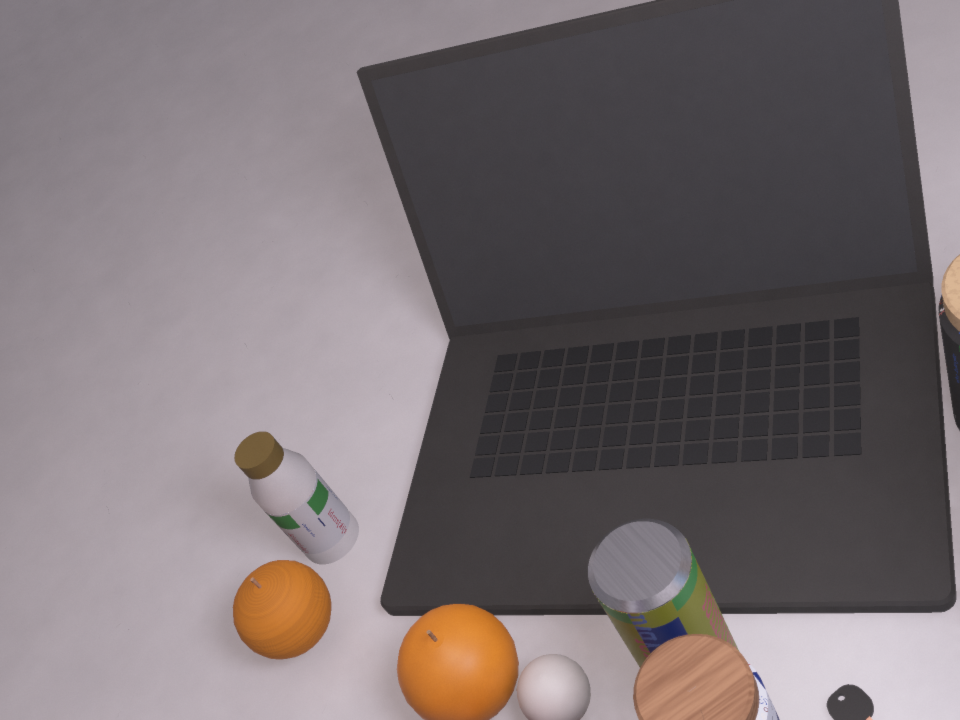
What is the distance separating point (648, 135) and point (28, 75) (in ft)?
3.72

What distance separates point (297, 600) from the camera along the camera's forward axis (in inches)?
29.28

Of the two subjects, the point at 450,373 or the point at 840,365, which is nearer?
the point at 840,365

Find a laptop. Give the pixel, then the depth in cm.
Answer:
(674, 309), 83.4 cm

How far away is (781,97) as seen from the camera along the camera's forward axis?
0.73m

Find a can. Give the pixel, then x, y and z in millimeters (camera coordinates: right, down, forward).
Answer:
(653, 587), at (84, 110, 555)

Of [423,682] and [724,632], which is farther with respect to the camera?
[423,682]

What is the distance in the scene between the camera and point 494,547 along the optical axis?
2.493 feet

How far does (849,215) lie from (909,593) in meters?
0.26

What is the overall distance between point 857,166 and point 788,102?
61 millimetres

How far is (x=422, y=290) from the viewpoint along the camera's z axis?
38.44 inches

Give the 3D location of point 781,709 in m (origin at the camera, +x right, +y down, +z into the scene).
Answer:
(0.166, 0.192, 0.631)

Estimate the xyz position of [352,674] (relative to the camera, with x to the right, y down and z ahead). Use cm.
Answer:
(-8.3, 20.6, 75.3)

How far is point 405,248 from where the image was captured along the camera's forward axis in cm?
102.3

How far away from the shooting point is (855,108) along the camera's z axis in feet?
2.36

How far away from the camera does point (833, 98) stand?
2.363ft

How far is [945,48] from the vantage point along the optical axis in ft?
3.03

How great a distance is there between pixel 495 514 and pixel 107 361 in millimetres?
486

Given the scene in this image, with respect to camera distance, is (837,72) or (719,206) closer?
(837,72)
